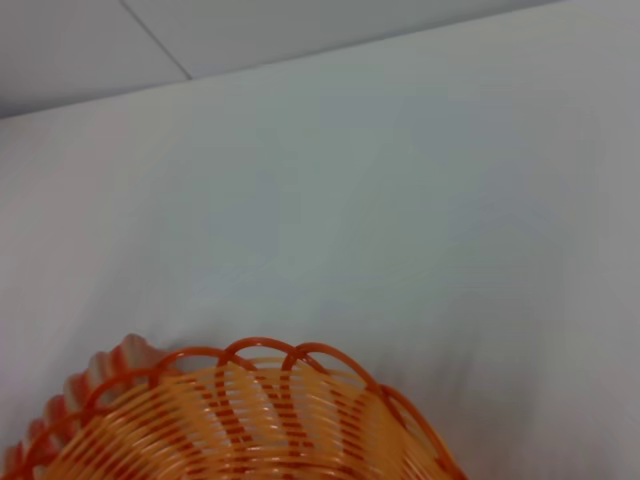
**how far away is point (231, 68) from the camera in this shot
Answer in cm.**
Estimated at 48.5 cm.

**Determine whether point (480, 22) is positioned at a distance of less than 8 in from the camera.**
Nope.

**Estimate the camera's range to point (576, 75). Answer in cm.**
Around 29.9 cm.

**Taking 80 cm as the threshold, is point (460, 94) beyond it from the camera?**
Nope.

